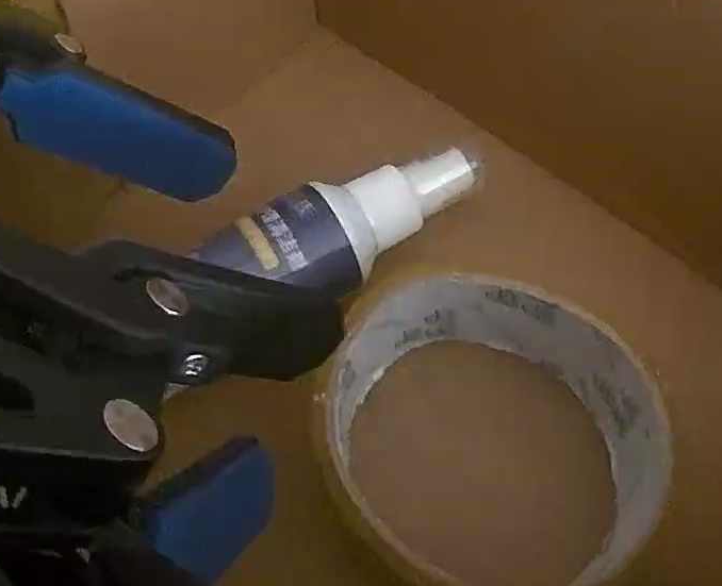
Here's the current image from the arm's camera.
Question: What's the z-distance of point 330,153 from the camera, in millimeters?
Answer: 261 mm

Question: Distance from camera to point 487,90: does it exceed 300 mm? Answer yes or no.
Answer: no

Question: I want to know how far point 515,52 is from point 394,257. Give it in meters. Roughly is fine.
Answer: 0.07 m

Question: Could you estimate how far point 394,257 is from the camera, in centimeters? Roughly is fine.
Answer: 24 cm

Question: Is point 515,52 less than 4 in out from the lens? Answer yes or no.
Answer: no

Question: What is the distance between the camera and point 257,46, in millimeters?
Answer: 263 mm

